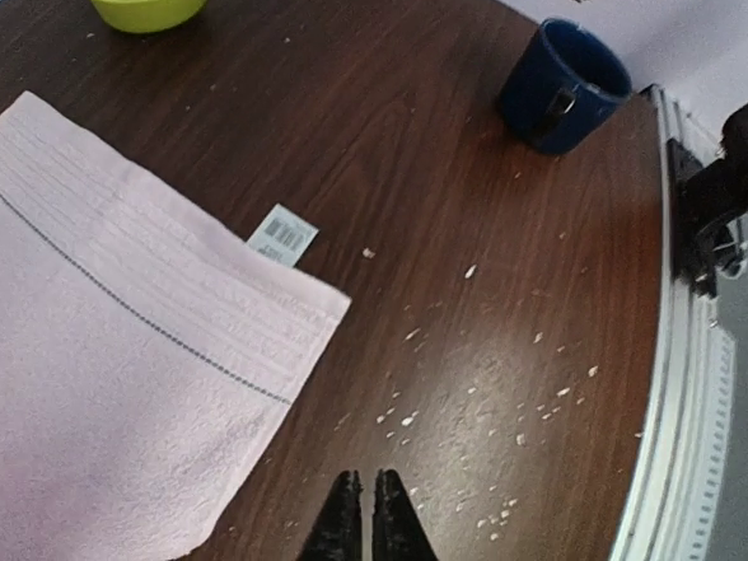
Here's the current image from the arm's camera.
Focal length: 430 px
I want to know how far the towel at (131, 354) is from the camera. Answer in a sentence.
The towel sits 206 mm from the camera.
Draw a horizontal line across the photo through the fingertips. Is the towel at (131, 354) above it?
Yep.
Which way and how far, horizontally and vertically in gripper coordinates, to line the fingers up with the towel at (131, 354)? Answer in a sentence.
It's 127 mm left and 40 mm down.
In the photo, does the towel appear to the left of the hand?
yep
